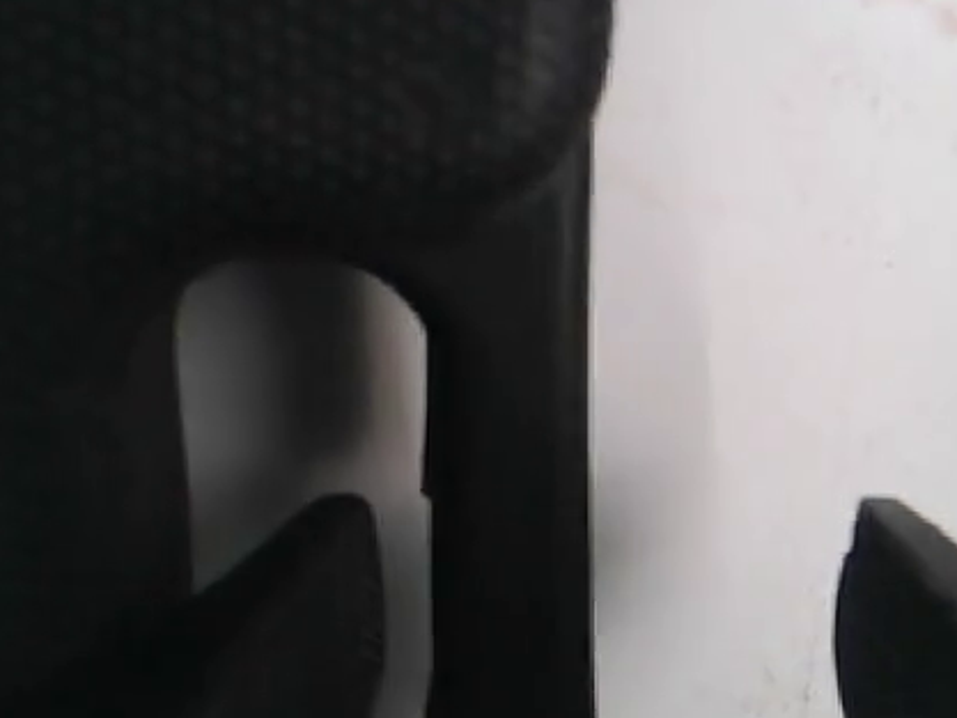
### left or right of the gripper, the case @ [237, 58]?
left

